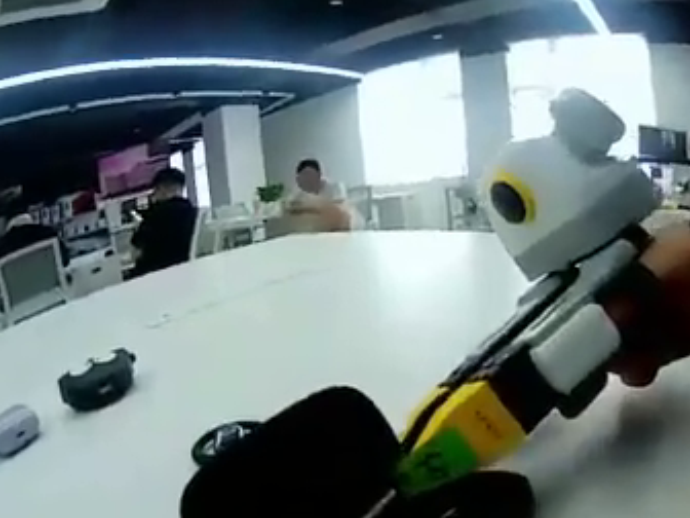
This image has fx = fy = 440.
How much farther the point at 177,138 is than the point at 684,33 from the camera: three hundred sixty-three centimetres.
From the white table near 120,479 to the point at 627,31 it is five hundred twenty-four centimetres.
By my estimate, the white table near 120,479 is twenty centimetres from the camera.
The range from the camera to the point at 432,303 is forty-four centimetres.
The vector from the point at 206,58 to the point at 161,453 has a length of four hundred seventy-four centimetres.
In this photo, of the point at 688,360 and the point at 627,31, the more distant one is the point at 627,31.
Seen from the camera, the point at 161,453 lies at a depth of twenty-two centimetres.
The scene depth at the point at 206,58 is four hundred thirteen centimetres.
